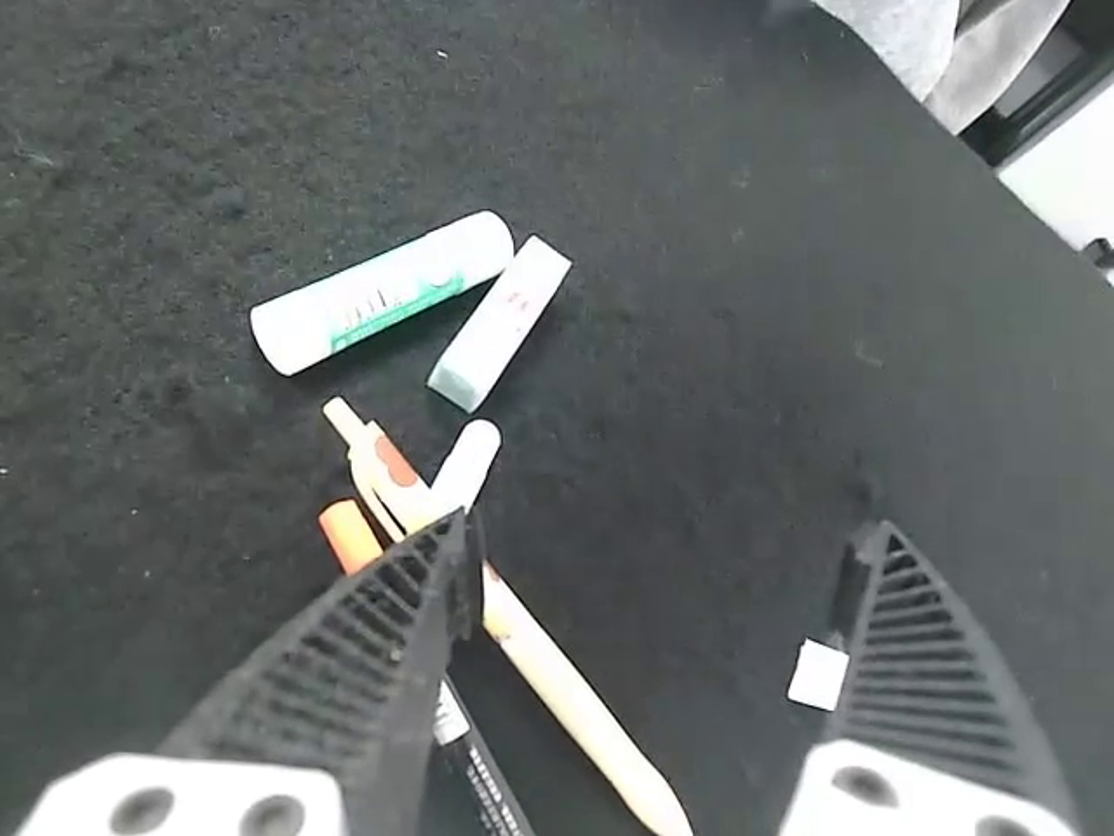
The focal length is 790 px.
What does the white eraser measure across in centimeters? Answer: 1.6 cm.
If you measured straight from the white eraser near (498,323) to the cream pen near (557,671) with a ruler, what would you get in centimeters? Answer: 9.9 cm.
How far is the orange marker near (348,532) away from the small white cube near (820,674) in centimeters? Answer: 14.6 cm.
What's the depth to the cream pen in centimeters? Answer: 19.9 cm.
